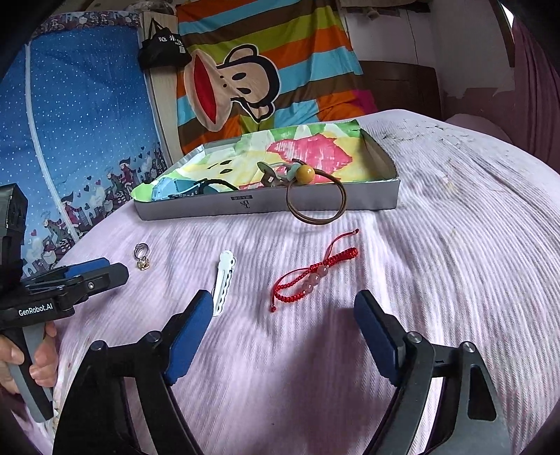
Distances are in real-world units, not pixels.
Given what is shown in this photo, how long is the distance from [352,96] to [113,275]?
1.458m

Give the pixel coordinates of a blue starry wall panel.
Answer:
[87,122]

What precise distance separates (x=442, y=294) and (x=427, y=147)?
0.275 m

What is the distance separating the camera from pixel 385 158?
242 mm

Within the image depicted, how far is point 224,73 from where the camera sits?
1.127 metres

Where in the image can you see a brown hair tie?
[316, 202]

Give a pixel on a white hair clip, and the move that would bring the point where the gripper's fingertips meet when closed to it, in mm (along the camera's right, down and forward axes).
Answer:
(224, 280), offset (-46, -1, 36)

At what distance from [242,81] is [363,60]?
88.0 centimetres

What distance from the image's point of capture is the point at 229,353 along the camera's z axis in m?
0.117

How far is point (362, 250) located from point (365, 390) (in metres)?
0.099

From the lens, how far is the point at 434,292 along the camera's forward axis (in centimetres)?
10.4

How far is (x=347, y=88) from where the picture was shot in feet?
3.596

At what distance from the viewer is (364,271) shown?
0.135m

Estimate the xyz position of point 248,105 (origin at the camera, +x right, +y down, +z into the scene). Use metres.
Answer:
(-0.211, -0.839, 1.194)

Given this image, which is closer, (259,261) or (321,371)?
(321,371)

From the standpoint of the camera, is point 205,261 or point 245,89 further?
point 245,89

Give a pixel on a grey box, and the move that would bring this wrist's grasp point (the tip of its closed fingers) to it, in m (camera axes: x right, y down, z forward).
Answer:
[210, 206], offset (-0.080, -0.069, 0.101)

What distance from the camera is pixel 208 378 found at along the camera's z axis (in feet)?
0.339

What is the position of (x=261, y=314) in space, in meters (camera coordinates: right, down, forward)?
(-0.013, 0.052, 0.135)

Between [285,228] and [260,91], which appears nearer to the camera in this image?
[285,228]

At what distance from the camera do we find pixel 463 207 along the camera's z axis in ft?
0.481

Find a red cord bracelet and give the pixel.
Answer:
[315, 274]
